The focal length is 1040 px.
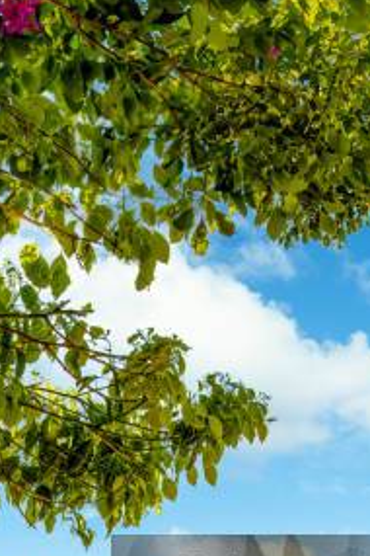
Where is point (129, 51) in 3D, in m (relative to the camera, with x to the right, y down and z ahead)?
(-0.19, -0.76, 3.64)

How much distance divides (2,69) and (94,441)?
1.88 m

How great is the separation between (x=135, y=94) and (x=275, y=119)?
200cm

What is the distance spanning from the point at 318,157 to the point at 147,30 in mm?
2330

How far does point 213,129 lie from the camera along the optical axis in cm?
507

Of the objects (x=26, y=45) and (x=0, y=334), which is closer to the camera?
(x=26, y=45)

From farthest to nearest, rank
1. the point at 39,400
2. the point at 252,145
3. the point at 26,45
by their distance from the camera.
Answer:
the point at 39,400
the point at 252,145
the point at 26,45

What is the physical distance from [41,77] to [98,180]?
467 millimetres

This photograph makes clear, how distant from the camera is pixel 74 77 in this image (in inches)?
142

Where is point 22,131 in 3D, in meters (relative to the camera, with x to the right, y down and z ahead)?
(-0.61, -0.54, 3.99)

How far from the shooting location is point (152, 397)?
4454mm

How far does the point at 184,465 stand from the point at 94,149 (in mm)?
1503

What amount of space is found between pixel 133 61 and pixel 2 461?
2.31 m

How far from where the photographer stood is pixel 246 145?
4.44 m

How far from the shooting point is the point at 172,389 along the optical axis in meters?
4.48

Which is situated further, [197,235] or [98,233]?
[197,235]

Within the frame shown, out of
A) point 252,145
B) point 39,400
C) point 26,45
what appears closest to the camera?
point 26,45

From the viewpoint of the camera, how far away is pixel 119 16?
3.30 metres

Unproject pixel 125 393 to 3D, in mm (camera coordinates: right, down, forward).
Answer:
(-269, 519, 4668)

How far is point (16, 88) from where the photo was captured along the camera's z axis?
13.0 feet

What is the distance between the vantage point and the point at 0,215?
4152 millimetres

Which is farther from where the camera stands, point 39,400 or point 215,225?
point 39,400

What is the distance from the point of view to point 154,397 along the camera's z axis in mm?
4458
